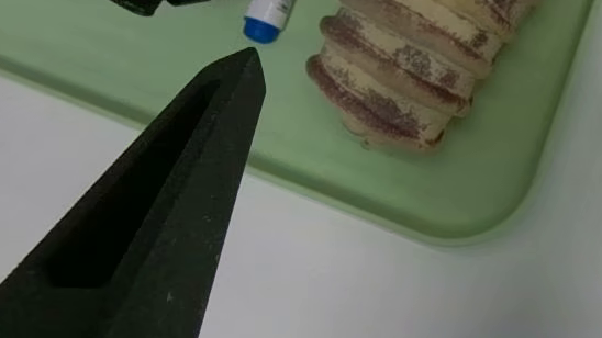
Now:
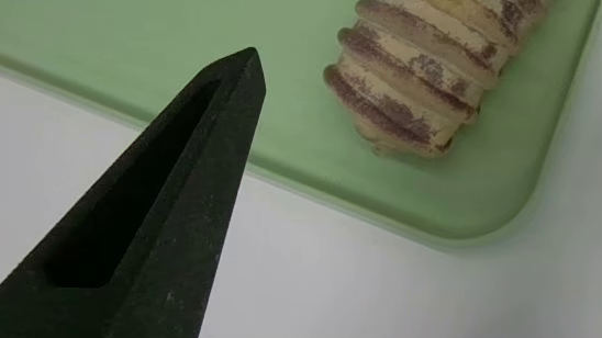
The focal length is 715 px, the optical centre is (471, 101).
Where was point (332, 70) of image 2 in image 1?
[314, 62]
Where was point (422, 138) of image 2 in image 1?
[410, 134]
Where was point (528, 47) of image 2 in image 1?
[524, 33]
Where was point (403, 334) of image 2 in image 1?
[399, 335]
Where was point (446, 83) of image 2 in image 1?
[434, 75]
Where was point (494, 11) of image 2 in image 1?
out of view
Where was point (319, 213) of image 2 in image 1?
[308, 211]
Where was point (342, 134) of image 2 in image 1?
[330, 127]
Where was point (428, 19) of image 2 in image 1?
[414, 7]
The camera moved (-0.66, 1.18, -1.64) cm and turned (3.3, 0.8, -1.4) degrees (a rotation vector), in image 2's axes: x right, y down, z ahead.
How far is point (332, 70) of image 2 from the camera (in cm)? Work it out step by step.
Match in image 1: (314, 62)
Lens distortion: small
With the camera's turn undone = (314, 62) rotated by (-3.3, -0.8, 1.4) degrees = (304, 99)
Disparity in y = 99 - 70 = 29 px
Pixels from centre = 99 - 101 = -2 px
Depth = (focal length · move down - pixels from centre · move ahead) / disparity = (715 · 1.18 - (-2) · (-1.64)) / 29 = (843.7 - 3.28) / 29 = 840.42 / 29 = 29.0 cm
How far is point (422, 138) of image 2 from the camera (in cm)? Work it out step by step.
Match in image 1: (410, 134)
Lens distortion: small
With the camera's turn undone = (410, 134) rotated by (-3.3, -0.8, 1.4) degrees = (398, 174)
Disparity in y = 174 - 138 = 36 px
Pixels from centre = 174 - 101 = 73 px
Depth = (focal length · move down - pixels from centre · move ahead) / disparity = (715 · 1.18 - 73 · (-1.64)) / 36 = (843.7 - (-119.72)) / 36 = 963.42 / 36 = 26.8 cm
